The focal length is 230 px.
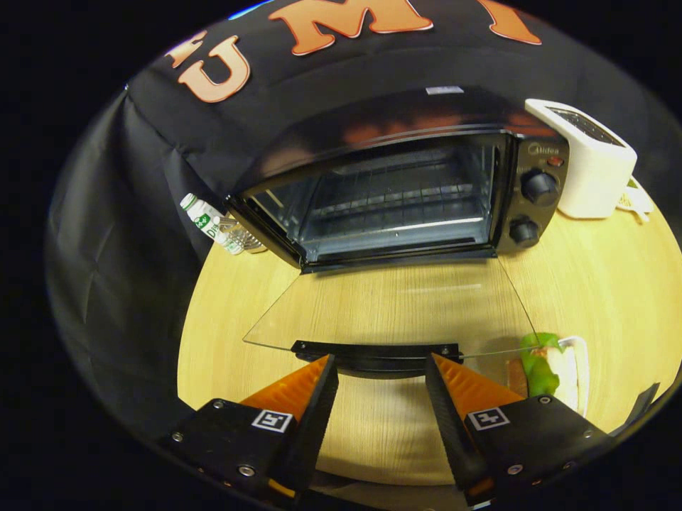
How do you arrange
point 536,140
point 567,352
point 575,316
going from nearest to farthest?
1. point 536,140
2. point 567,352
3. point 575,316

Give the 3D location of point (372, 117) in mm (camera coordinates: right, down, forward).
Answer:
(26, -170, 206)

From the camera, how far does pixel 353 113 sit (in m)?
0.24

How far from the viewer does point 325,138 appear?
8.23 inches

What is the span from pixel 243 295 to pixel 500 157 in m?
0.45

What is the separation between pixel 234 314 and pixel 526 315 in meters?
0.46

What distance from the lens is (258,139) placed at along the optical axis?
26.02 inches

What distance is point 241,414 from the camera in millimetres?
63

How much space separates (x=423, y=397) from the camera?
0.19m

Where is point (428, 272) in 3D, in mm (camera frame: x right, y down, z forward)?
(109, 24, 279)

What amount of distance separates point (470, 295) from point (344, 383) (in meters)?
0.20

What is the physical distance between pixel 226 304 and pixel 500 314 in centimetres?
46.5

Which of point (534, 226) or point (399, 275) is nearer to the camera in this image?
point (534, 226)

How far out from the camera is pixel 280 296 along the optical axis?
359 millimetres

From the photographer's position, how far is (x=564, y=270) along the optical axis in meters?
0.19

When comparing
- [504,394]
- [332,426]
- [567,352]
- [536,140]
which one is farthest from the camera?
[332,426]

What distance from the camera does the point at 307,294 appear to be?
0.34 metres

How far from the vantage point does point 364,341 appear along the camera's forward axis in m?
0.26

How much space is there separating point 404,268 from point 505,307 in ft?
0.46

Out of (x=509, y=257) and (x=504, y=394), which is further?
(x=509, y=257)

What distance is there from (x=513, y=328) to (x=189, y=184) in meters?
1.06

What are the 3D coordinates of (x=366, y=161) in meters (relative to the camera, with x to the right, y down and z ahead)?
(0.017, -0.084, 0.167)

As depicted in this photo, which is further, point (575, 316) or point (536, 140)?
point (575, 316)
